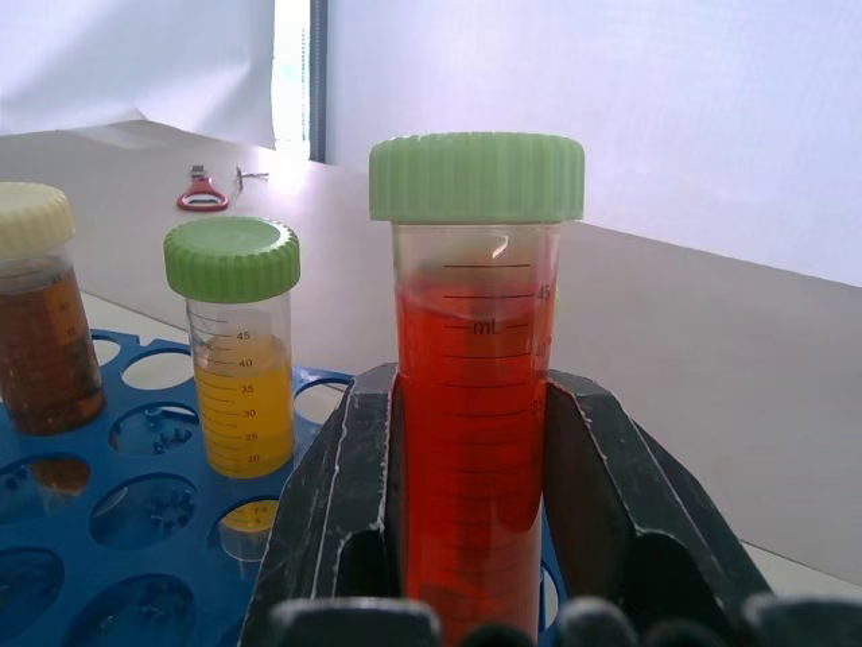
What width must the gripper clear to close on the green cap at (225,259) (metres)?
Around 0.032m.

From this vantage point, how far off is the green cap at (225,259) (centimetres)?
Around 12.3cm.

